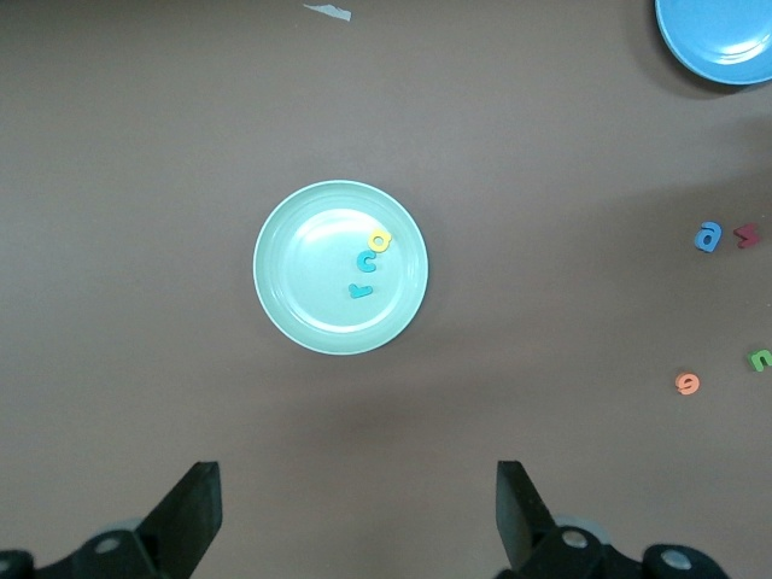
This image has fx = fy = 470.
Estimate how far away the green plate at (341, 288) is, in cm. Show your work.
Actual size ≈ 19.7 cm
Edge pixels: (253, 267), (427, 267)
Size in pixels = 427 − 253 = 174 px
Distance = focal length × actual size ÷ size in pixels = 470 × 19.7 ÷ 174 = 53.2 cm
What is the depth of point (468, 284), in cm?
55.8
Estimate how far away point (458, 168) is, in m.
0.54
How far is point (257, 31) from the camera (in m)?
0.53
